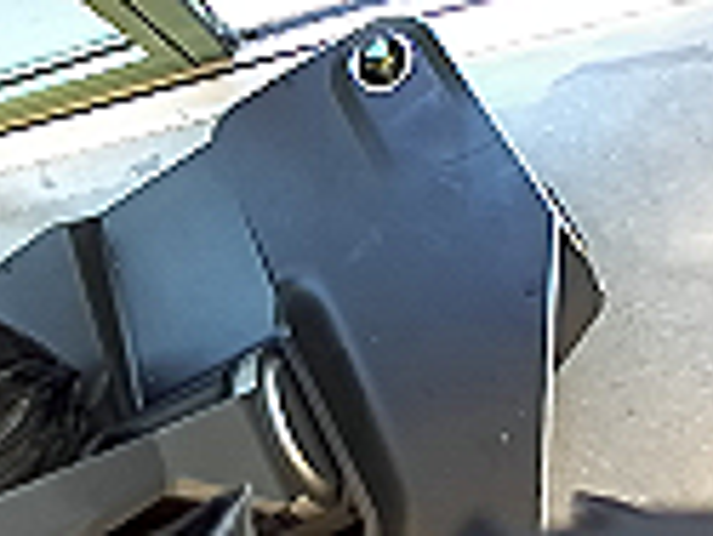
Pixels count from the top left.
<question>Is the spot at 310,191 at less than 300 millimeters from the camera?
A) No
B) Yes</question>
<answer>A) No</answer>
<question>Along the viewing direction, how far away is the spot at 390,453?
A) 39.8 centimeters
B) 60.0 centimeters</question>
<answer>A) 39.8 centimeters</answer>
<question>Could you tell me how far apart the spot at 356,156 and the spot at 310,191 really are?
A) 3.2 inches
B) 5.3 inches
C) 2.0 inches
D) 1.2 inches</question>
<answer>C) 2.0 inches</answer>
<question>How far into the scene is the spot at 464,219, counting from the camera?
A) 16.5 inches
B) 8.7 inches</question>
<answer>A) 16.5 inches</answer>
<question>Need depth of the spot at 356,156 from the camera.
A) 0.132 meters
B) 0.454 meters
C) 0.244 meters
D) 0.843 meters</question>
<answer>B) 0.454 meters</answer>
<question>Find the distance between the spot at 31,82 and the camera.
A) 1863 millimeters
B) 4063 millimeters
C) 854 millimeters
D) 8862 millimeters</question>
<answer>C) 854 millimeters</answer>
